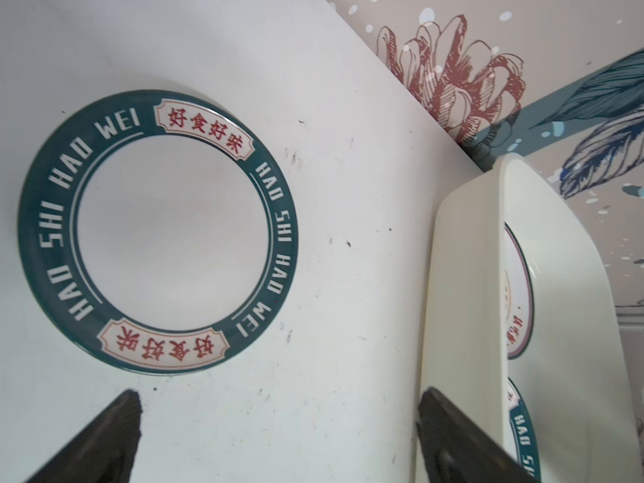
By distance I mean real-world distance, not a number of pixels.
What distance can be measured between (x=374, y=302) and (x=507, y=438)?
0.440 feet

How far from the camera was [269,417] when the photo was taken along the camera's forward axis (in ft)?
0.750

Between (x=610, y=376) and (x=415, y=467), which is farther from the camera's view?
(x=610, y=376)

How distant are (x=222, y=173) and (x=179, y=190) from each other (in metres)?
0.037

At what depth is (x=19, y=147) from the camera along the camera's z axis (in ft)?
0.502

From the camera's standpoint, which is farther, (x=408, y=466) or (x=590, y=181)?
(x=590, y=181)

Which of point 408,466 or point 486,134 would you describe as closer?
point 408,466

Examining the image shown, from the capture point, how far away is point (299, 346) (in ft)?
0.841

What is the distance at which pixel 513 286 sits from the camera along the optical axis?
475 mm

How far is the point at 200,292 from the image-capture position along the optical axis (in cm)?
20.7

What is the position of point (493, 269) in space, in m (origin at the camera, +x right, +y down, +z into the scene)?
(0.154, 0.023, 0.307)

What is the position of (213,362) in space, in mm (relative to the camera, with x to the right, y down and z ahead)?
(-71, 73, 190)

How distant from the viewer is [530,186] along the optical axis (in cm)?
43.7

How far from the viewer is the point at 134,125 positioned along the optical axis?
0.621 feet

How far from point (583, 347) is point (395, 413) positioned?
1.177 ft

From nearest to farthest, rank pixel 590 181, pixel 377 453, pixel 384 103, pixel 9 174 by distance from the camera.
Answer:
pixel 9 174 < pixel 377 453 < pixel 384 103 < pixel 590 181

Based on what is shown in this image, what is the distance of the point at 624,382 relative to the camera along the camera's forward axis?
1.534 feet

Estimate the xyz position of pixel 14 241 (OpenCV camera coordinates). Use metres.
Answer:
(-0.172, 0.000, 0.146)

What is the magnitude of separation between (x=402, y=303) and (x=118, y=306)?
0.913 ft

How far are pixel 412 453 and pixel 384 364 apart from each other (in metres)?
0.083

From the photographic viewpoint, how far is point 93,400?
6.29 inches

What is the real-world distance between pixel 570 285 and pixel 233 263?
1.778ft

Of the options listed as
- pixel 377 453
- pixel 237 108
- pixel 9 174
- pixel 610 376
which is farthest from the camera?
pixel 610 376
